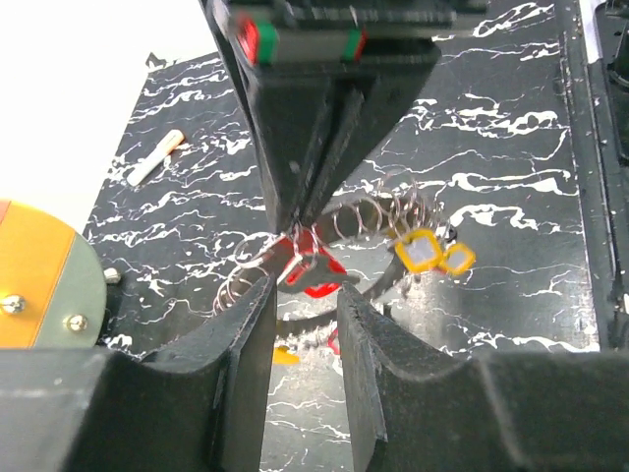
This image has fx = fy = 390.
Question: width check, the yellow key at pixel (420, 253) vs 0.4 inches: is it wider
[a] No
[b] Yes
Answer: b

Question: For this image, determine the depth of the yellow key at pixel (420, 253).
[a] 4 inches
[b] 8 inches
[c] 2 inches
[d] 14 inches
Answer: b

